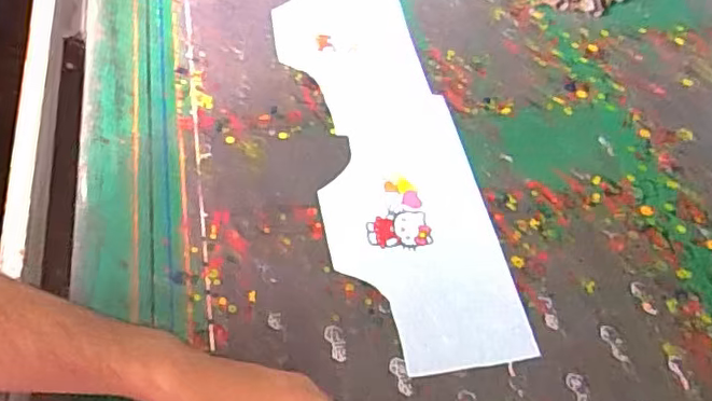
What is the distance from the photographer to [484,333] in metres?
0.575

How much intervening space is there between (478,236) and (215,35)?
1.313 feet

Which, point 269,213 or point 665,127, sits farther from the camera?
point 665,127

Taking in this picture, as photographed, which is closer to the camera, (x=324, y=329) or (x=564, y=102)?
(x=324, y=329)

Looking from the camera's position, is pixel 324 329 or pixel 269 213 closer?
pixel 324 329

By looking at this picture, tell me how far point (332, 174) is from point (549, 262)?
236mm

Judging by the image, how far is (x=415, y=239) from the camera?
0.631 m

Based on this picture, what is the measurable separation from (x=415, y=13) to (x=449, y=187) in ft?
0.904

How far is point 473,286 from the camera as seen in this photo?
606 mm

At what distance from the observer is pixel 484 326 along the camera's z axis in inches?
22.80

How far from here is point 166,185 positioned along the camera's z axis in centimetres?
64.3

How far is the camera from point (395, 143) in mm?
700

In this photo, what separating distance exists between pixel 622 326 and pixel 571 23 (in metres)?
0.427

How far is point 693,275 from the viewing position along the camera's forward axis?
632 millimetres

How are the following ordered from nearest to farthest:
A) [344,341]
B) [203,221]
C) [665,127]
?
[344,341], [203,221], [665,127]

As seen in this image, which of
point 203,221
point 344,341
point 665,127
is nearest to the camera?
point 344,341

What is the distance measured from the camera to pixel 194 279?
0.580m

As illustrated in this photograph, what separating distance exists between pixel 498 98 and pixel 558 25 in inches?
6.64

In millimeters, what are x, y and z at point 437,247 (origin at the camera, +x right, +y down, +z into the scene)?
(81, 46, 628)

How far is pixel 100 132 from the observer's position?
677 millimetres

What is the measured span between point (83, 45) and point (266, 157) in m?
0.285

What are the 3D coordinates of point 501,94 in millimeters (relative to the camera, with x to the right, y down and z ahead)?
(173, -126, 757)

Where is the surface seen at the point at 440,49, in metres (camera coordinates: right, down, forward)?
(0.105, -0.190, 0.798)
